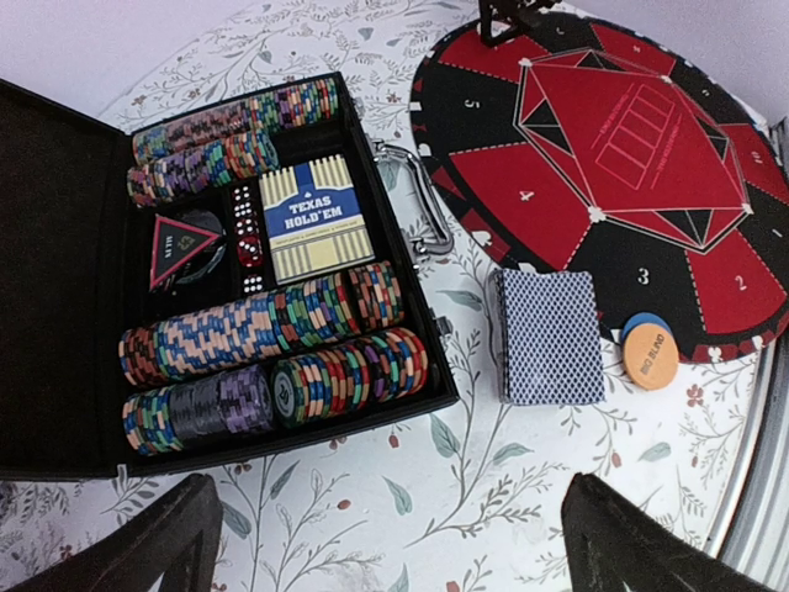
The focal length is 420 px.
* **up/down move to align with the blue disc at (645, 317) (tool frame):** down: 5cm
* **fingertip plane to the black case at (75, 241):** 18cm
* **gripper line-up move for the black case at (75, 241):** left: 23cm and up: 1cm
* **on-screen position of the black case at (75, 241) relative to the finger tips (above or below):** above
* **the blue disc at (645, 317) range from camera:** 27cm
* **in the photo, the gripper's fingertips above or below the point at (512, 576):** above
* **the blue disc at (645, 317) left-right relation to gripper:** right
